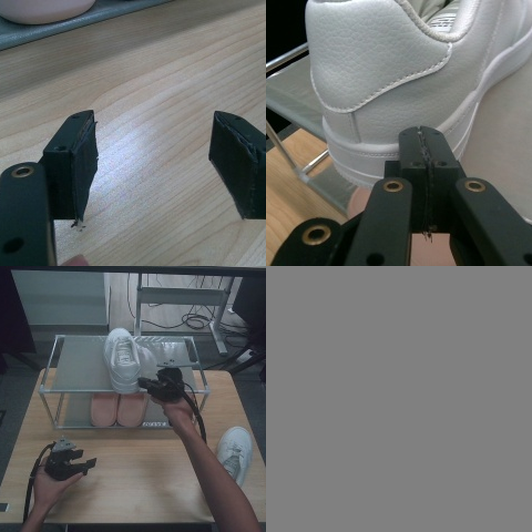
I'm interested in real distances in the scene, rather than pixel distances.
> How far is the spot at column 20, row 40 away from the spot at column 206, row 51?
around 16 centimetres
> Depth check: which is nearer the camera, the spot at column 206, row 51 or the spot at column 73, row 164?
the spot at column 73, row 164
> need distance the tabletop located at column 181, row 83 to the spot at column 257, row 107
around 7 centimetres
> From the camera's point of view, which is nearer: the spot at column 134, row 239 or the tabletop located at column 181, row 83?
the spot at column 134, row 239
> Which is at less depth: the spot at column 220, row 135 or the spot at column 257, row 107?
the spot at column 220, row 135
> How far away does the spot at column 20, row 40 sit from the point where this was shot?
around 19 centimetres
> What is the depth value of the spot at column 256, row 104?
around 21 centimetres
